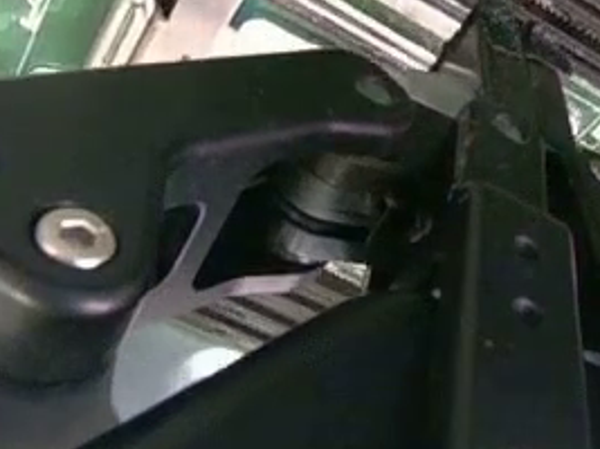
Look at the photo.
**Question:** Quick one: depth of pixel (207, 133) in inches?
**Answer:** It's about 3.5 in away.

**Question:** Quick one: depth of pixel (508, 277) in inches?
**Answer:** I'd say 3.3 in.

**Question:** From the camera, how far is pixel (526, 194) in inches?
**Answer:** Pixel (526, 194) sits about 4.0 in away.

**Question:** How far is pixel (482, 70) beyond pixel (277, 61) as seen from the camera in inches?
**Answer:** Around 1.0 in, I think.

